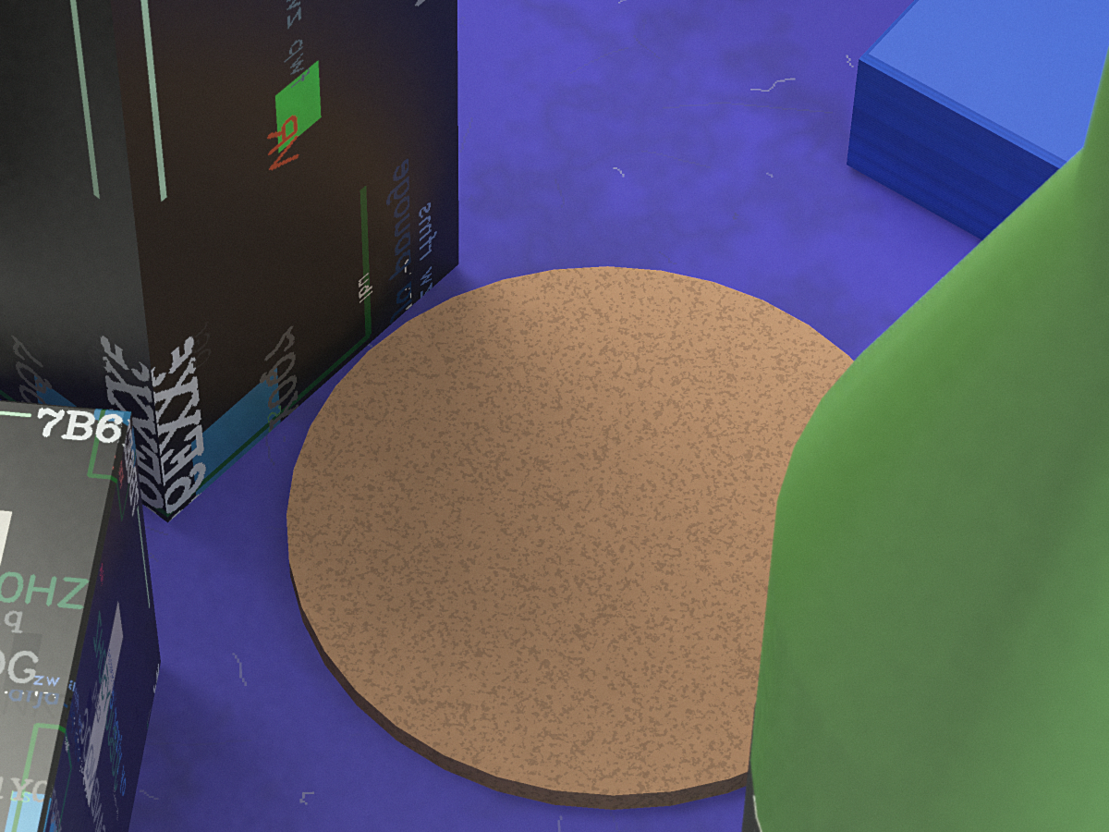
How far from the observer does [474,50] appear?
25.79 inches

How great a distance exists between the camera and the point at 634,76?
0.652 m

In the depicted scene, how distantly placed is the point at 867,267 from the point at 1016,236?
11.47 inches

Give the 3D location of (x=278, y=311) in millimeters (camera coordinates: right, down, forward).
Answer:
(-41, -16, 586)

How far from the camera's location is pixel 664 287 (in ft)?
2.034

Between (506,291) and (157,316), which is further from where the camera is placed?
(506,291)

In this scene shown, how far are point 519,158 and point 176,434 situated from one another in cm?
9.0

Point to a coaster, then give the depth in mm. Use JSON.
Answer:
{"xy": [559, 530], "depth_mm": 591}

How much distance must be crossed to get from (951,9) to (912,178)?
0.092 feet

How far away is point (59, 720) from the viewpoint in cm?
49.9

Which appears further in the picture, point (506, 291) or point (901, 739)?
point (506, 291)

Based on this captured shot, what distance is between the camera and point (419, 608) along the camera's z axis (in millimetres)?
582

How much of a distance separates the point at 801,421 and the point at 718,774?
6.6 centimetres

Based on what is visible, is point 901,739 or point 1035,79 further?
point 1035,79

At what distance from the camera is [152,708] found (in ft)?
1.888

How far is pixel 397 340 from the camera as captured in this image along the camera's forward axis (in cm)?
61.3

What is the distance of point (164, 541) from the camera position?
594mm

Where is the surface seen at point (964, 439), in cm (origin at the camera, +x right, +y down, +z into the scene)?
(3.5, 0.2, 33.7)
